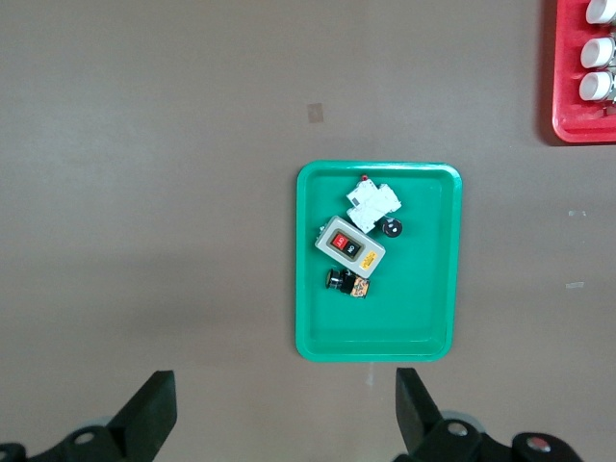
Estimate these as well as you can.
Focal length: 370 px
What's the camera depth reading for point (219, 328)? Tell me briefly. Looks like 637 mm.
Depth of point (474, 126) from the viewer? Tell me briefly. Depth: 606 mm.
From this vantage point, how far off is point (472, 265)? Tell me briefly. Somewhere near 637 mm.
